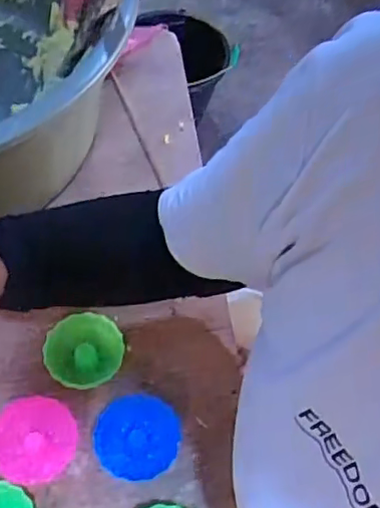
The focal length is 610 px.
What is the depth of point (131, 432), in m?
0.437
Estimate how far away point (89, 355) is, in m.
0.474
